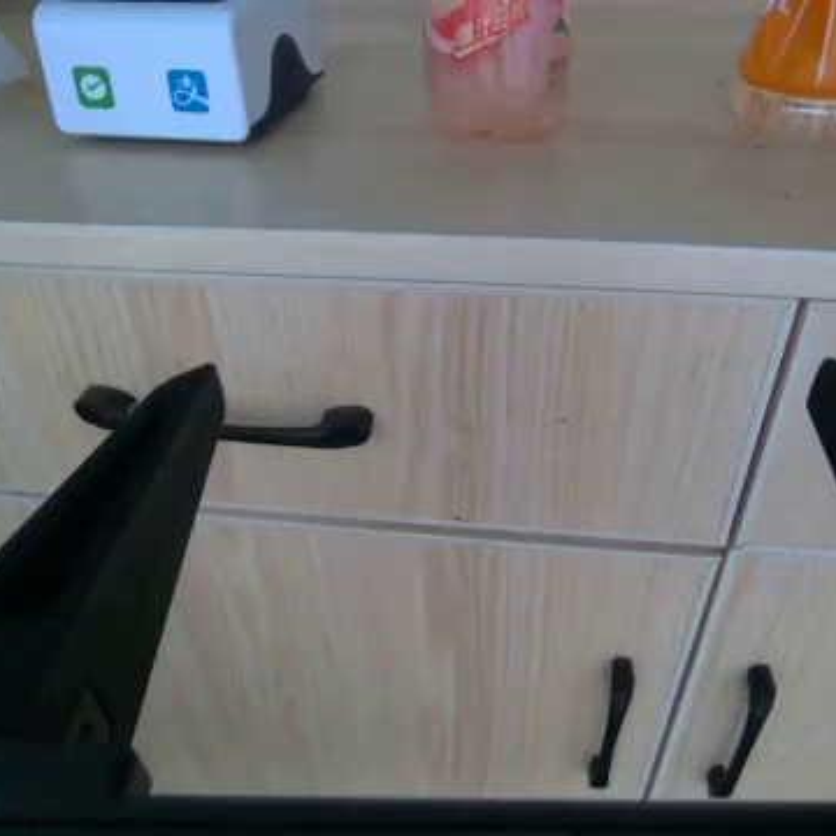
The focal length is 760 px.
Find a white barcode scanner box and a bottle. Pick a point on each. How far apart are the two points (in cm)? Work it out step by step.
White barcode scanner box: pixel (168, 70), depth ≈ 32.0 cm
Bottle: pixel (498, 42), depth ≈ 30.3 cm
Difference in the image plane ≈ 13.9 cm
Depth difference = 32.0 - 30.3 = 1.7 cm
Total distance = √(difference in the image plane² + depth difference²) = √(13.9² + 1.7²) = 14.0 cm
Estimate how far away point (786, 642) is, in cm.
40.2
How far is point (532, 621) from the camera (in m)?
0.409
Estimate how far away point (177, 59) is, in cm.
31.7
